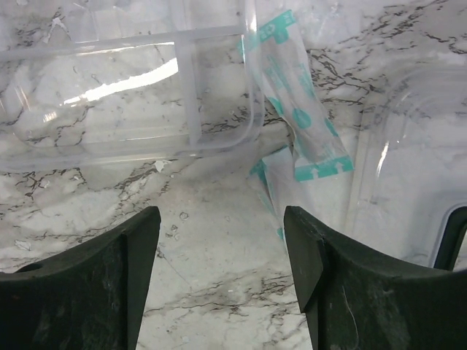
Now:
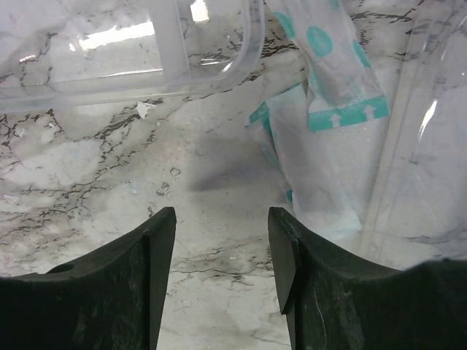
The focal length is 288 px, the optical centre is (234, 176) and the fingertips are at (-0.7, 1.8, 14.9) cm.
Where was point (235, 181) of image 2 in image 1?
[235, 222]
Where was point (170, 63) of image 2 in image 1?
[186, 129]
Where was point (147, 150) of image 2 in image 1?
[161, 198]
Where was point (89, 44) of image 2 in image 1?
[120, 115]
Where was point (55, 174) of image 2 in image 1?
[72, 221]
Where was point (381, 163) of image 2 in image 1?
[350, 204]
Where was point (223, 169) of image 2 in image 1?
[225, 212]
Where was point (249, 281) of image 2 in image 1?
[244, 312]
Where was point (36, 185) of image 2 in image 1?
[51, 231]
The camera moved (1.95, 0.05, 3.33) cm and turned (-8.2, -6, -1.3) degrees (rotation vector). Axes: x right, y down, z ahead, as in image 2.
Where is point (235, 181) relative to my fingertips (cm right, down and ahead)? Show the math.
Same point in image 1: (235, 222)
Lens distortion: small
Without the rotation = (235, 222) rotated by (8.2, 6, 1.3) degrees = (265, 181)
Parallax in x = 265 - 235 = 30 px
Pixels from centre = 265 - 234 = 31 px
Depth = (focal length * move right - pixels from centre * move ahead) / parallax = (288 * 1.95 - 31 * 3.33) / 30 = (561.6 - 103.23) / 30 = 458.37 / 30 = 15.3 cm
Right of the camera = (x - centre x) * depth / focal length = (235 - 234) * 15.3 / 288 = 0.1 cm
Down from the camera = (y - centre y) * depth / focal length = (181 - 176) * 15.3 / 288 = 0.3 cm
Offset = (right, down, depth) - fingertips = (0.1, 0.3, 15.3) - (-0.7, 1.8, 14.9) = (0.8, -1.5, 0.4) cm
Between the fingers? maybe
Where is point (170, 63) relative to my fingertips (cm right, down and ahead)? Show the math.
Same point in image 1: (186, 129)
Lens distortion: small
Without the rotation = (186, 129) rotated by (8.2, 6, 1.3) degrees = (217, 85)
Parallax in x = 217 - 170 = 47 px
Pixels from centre = 217 - 234 = -17 px
Depth = (focal length * move right - pixels from centre * move ahead) / parallax = (288 * 1.95 - (-17) * 3.33) / 47 = (561.6 - (-56.61)) / 47 = 618.21 / 47 = 13.2 cm
Right of the camera = (x - centre x) * depth / focal length = (170 - 234) * 13.2 / 288 = -2.9 cm
Down from the camera = (y - centre y) * depth / focal length = (63 - 176) * 13.2 / 288 = -5.2 cm
Offset = (right, down, depth) - fingertips = (-2.9, -5.2, 13.2) - (-0.7, 1.8, 14.9) = (-2.2, -7.0, -1.7) cm
Between the fingers? no
